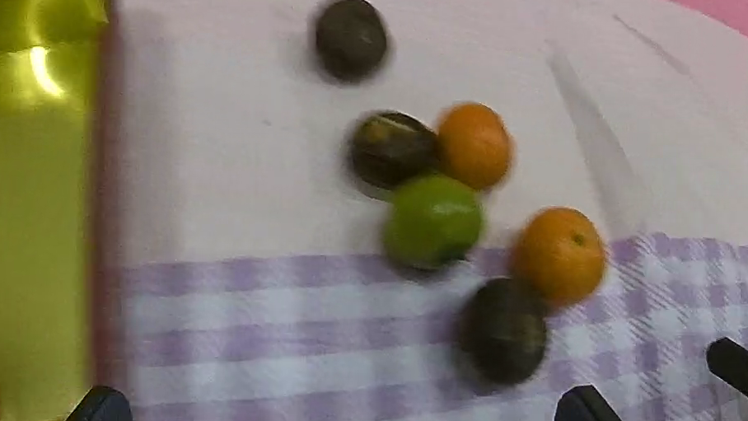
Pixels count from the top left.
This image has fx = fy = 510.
**The green fruit @ (436, 217) width?**
about 34 mm

**How far does the green fruit @ (436, 217) lie from the point of view of this shot?**
about 175 mm

